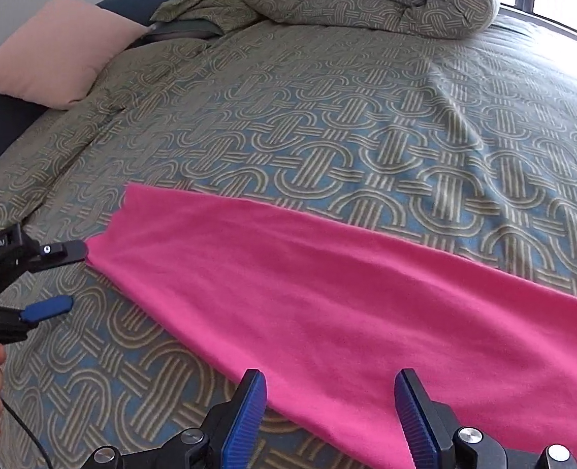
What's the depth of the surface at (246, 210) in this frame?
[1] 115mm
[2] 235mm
2
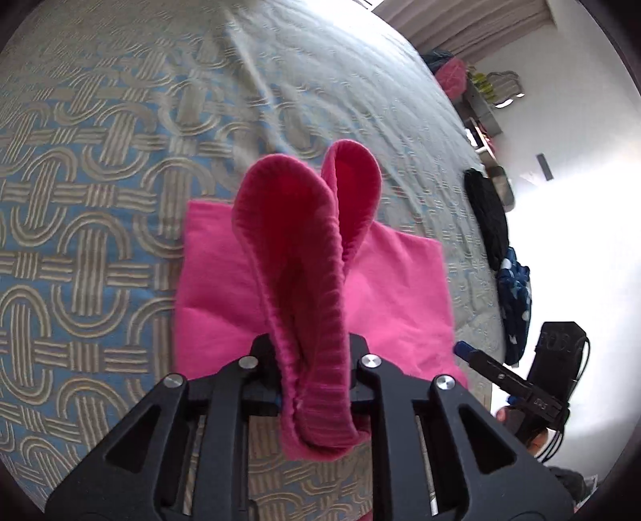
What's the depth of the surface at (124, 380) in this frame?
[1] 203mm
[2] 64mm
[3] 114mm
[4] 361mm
3
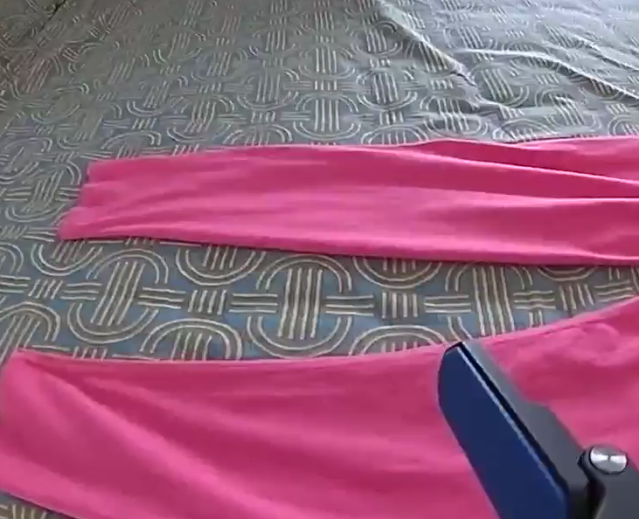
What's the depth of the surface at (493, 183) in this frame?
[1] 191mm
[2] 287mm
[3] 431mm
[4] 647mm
3
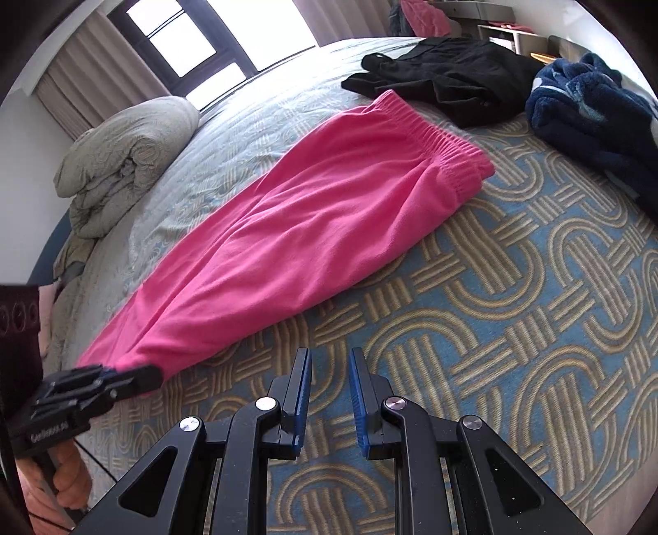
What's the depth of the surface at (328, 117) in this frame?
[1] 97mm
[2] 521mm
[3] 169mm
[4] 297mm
4
